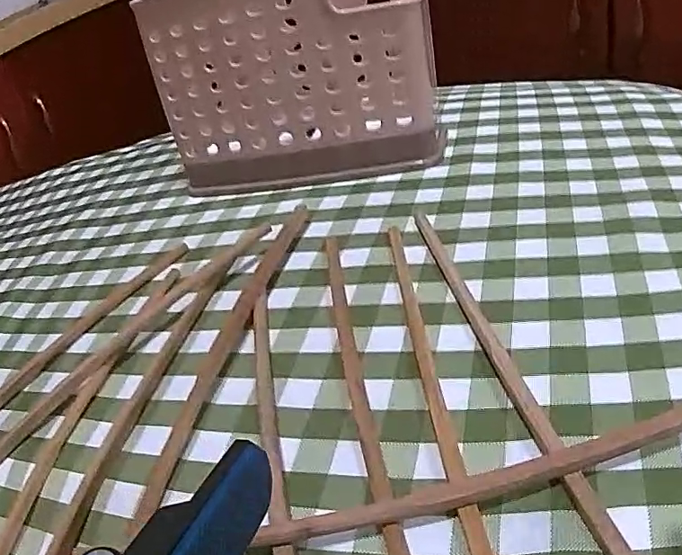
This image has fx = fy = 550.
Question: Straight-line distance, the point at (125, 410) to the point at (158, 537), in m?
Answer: 0.144

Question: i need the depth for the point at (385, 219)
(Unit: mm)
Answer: 297

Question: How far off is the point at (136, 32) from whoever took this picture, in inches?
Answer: 32.7

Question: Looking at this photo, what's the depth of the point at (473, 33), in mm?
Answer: 633

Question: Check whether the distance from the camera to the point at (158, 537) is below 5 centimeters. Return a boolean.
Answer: false

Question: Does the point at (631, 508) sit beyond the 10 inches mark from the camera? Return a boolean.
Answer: false

